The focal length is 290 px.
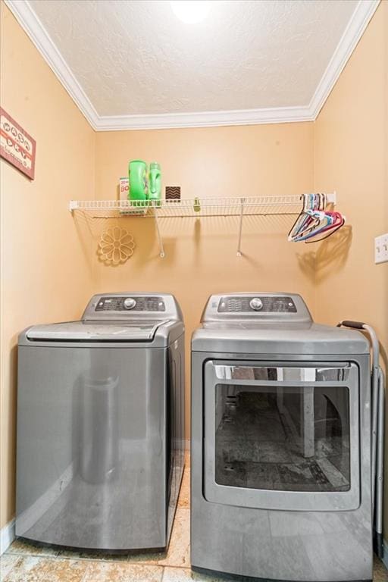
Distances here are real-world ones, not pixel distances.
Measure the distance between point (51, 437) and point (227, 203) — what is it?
182 centimetres

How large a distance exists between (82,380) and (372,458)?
1252 mm

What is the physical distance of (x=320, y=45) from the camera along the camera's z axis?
5.41 feet

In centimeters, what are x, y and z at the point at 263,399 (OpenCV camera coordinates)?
(27, 43, 115)

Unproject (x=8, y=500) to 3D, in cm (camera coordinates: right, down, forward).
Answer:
(-84, 95, 134)

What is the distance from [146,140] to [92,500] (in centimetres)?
233

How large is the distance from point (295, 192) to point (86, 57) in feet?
5.27

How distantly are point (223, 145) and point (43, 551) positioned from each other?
8.59 ft

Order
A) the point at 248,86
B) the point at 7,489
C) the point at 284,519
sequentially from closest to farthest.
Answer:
the point at 284,519
the point at 7,489
the point at 248,86

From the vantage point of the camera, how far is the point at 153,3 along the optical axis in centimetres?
141

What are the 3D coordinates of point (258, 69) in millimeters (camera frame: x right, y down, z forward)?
(395, -1366, 1813)

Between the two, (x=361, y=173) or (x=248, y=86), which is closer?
(x=361, y=173)

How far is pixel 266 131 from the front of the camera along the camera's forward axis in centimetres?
224

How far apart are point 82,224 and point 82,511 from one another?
1.71 meters

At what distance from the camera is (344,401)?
1.13 meters

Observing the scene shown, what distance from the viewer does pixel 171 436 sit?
4.55ft

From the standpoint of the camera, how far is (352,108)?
1615mm

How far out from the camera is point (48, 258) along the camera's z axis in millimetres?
1704

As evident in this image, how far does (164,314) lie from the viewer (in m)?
1.86

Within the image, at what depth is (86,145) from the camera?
222 centimetres

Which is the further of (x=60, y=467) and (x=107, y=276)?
(x=107, y=276)

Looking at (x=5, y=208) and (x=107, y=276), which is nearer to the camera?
(x=5, y=208)

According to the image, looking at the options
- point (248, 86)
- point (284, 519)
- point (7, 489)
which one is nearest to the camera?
point (284, 519)
